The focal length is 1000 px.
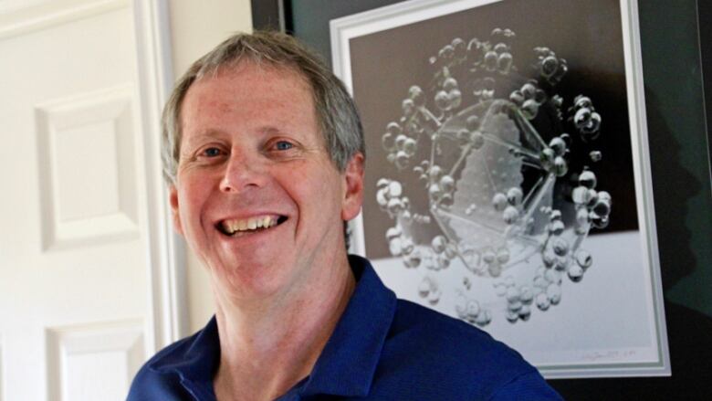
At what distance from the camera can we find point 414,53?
4.81 feet

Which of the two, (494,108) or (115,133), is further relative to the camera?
(115,133)

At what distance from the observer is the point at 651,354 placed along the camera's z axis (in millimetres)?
1266

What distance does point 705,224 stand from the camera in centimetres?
123

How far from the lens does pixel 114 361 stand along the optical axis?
1.82m

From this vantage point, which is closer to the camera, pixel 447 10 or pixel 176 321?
pixel 447 10

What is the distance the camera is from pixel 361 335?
1158 mm

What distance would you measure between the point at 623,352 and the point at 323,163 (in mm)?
457

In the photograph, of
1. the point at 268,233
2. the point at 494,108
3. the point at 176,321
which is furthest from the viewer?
the point at 176,321

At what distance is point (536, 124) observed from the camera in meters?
1.35

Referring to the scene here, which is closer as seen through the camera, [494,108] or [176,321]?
[494,108]

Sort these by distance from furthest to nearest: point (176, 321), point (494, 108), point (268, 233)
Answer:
1. point (176, 321)
2. point (494, 108)
3. point (268, 233)

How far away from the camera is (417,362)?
3.63ft

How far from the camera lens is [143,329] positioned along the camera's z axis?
178 cm

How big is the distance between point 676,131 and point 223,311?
0.61 meters

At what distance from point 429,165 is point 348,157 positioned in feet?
0.76

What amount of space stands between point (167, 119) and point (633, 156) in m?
0.60

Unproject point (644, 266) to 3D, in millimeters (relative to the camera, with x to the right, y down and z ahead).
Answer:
(365, 83, 1269)

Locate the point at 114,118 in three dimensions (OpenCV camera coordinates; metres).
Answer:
(-0.44, -0.15, 1.85)

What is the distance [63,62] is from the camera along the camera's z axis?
192cm

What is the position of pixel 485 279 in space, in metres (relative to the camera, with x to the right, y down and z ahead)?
(0.18, 0.11, 1.40)

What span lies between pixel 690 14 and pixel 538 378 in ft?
1.63

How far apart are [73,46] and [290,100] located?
86 centimetres
